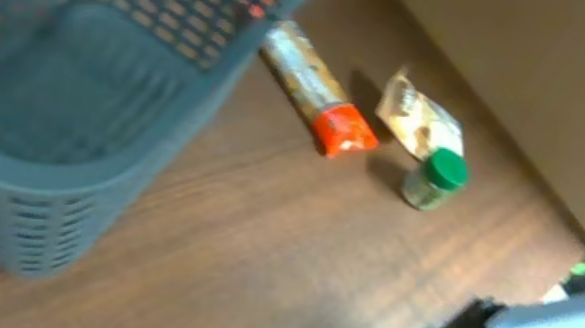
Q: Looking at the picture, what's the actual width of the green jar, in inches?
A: About 2.5 inches
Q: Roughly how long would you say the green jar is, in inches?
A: About 3.9 inches
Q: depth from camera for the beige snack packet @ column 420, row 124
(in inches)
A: About 33.9 inches
